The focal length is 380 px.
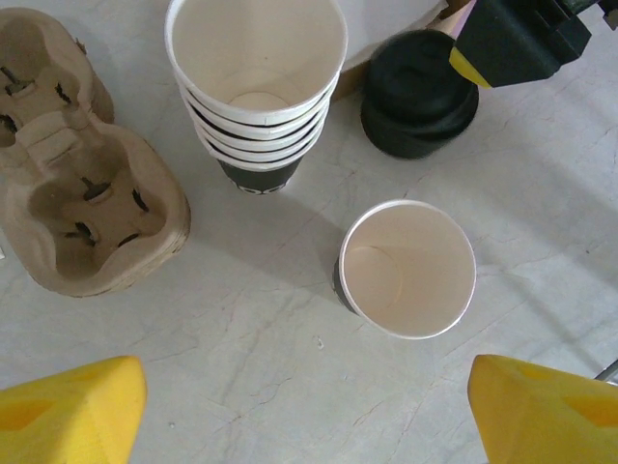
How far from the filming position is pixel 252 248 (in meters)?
0.339

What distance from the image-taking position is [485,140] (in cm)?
38.5

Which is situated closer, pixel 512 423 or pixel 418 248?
pixel 512 423

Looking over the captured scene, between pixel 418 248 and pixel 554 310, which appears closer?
pixel 418 248

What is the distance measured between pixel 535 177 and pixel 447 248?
0.641ft

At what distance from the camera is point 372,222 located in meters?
0.275

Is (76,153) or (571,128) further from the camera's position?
(571,128)

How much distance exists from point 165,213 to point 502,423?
0.782ft

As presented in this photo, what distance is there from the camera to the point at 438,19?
0.375m

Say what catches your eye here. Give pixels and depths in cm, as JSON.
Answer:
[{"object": "brown cup carrier", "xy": [87, 214], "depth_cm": 29.1}, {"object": "single cup", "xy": [406, 268], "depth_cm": 33.4}]

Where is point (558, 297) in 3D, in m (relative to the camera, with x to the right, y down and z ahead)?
(0.244, 0.061, 0.359)

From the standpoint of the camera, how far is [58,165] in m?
0.261

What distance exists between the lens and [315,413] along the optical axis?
1.040ft

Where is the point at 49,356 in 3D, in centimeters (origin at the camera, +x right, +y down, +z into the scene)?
(-20.7, 10.0, 30.5)

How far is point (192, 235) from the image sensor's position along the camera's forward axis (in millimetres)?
336

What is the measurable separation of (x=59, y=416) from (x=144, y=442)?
0.285 m

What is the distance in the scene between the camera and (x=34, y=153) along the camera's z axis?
0.832ft

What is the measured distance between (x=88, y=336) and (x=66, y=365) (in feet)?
0.090
